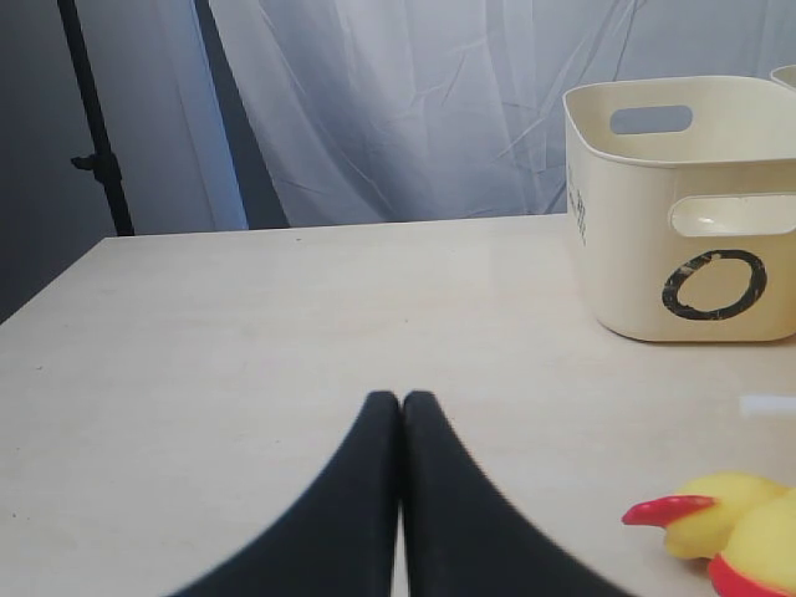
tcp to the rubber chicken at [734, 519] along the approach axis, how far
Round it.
about 11 centimeters

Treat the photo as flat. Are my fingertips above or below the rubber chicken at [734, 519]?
above

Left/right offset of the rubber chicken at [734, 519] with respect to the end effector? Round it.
right: 14 centimeters

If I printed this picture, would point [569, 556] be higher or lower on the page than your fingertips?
lower

